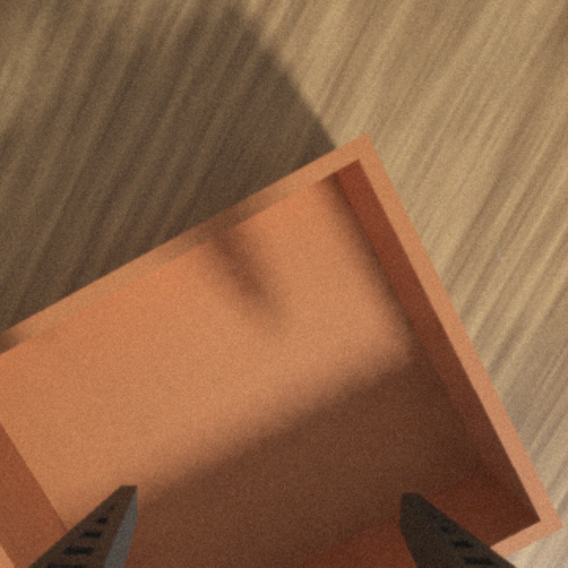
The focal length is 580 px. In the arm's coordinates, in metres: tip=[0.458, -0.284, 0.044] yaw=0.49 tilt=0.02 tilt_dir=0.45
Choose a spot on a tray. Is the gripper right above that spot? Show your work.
Tray: pixel (240, 396)
Where the gripper would land: (260, 449)
Offset right in the image ≈ -0.006 m
Offset up in the image ≈ 0.017 m
Image right, in the arm's axes = (cos(yaw), sin(yaw)) = (cos(0.49), sin(0.49)) = (0.882, 0.471)
Image up, in the arm's axes = (-sin(yaw), cos(yaw)) = (-0.471, 0.882)
Move = offset right × image right + offset up × image up = -0.006 × (0.882, 0.471) + 0.017 × (-0.471, 0.882) = (-0.013, 0.012) m
Goal = tip + move = (0.458, -0.284) + (-0.013, 0.012) = (0.445, -0.272) m
Length of the move = √((-0.013)² + 0.012²) = 0.018 m
Lined up (within 0.02 m)? 0.018 < 0.02, so yes
